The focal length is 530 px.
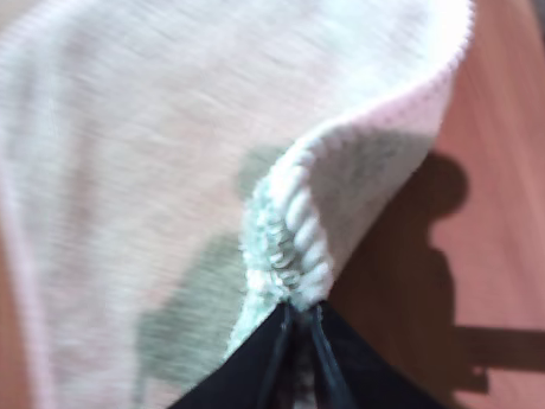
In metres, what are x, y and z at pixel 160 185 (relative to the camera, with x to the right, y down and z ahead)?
(-0.056, -0.010, 0.270)

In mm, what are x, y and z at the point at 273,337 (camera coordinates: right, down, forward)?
(0, 27, 110)

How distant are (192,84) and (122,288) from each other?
109 millimetres

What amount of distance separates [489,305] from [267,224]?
11.9cm

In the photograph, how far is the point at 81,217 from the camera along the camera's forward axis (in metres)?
0.289

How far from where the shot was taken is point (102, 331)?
0.277m

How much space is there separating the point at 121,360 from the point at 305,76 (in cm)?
16.6

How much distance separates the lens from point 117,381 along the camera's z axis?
0.271 m

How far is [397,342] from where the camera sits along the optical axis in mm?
220

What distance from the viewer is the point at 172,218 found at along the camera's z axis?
10.48 inches

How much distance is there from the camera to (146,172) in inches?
10.81

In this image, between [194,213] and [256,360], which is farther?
[194,213]

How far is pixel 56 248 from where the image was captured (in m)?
0.293

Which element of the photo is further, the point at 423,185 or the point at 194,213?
the point at 194,213

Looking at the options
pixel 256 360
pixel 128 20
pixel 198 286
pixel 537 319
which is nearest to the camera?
pixel 256 360

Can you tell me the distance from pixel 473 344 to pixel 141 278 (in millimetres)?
158

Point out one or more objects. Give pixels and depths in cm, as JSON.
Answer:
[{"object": "towel", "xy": [194, 147], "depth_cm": 26.5}]

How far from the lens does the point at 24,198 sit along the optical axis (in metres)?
0.305
